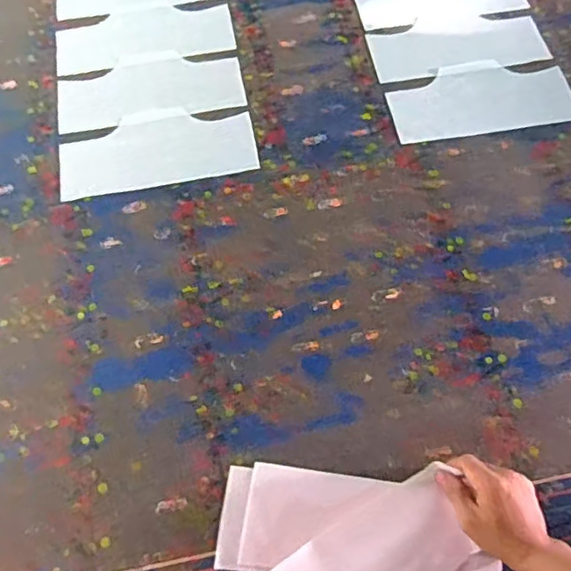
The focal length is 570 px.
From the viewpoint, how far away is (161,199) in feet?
2.678

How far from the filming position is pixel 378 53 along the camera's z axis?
92.3 cm

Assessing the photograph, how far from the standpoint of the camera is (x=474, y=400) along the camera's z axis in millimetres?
676

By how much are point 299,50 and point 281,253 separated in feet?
1.222

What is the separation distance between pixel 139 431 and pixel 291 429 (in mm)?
179

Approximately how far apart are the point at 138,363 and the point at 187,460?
0.137m

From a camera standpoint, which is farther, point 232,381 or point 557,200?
point 557,200

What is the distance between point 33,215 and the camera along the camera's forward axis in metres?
0.812

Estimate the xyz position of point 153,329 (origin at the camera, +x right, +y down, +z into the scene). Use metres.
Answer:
(-0.168, 0.056, 0.734)

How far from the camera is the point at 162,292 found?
29.75 inches

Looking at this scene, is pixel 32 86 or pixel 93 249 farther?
pixel 32 86

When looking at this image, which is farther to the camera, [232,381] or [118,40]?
[118,40]

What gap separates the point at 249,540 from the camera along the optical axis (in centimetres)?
62.5

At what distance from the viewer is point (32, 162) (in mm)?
846

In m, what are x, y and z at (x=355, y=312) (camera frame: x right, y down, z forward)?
(0.091, 0.035, 0.732)

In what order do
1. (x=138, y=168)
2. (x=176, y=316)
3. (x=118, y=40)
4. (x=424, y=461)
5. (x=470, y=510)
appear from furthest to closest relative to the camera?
1. (x=118, y=40)
2. (x=138, y=168)
3. (x=176, y=316)
4. (x=424, y=461)
5. (x=470, y=510)

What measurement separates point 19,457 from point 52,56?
634 mm

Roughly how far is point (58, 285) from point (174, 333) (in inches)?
6.80

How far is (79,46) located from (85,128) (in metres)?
0.170

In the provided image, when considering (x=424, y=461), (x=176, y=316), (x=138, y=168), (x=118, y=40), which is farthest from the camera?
(x=118, y=40)

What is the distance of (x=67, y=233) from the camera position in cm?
79.9

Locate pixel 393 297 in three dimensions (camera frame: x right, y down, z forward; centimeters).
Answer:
(14.1, 1.6, 74.0)

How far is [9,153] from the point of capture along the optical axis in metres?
0.856
